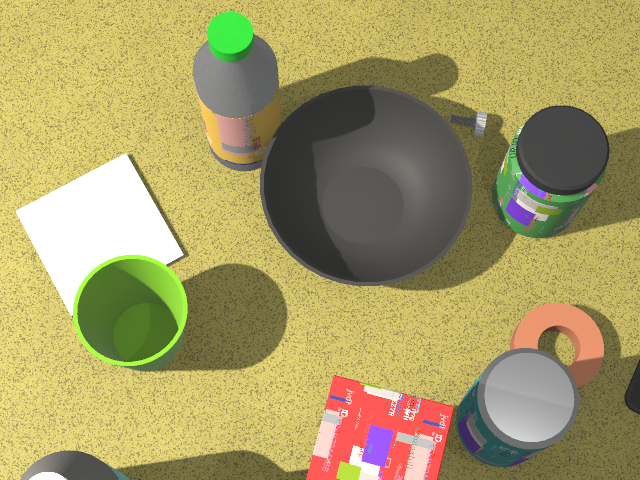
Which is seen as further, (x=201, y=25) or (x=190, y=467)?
(x=201, y=25)

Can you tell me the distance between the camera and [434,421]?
658mm

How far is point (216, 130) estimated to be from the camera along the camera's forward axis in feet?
2.818

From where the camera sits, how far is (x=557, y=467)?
864 mm

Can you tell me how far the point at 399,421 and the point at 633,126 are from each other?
0.401 meters

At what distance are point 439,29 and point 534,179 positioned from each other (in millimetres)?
208

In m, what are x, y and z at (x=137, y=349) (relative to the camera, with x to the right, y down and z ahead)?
(-0.137, 0.082, 0.882)

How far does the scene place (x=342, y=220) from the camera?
2.995 ft

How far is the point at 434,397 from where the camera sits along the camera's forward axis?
0.878 meters

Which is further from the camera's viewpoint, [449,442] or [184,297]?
[449,442]

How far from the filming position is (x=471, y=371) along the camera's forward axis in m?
0.884

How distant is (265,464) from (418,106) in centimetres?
29.2

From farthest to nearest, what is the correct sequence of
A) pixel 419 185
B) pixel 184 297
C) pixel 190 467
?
pixel 419 185 > pixel 190 467 > pixel 184 297

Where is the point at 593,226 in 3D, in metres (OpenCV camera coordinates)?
(0.214, -0.011, 0.918)

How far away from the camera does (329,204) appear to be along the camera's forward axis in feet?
3.007

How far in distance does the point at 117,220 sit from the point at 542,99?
0.353 meters

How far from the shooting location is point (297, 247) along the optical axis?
879 millimetres
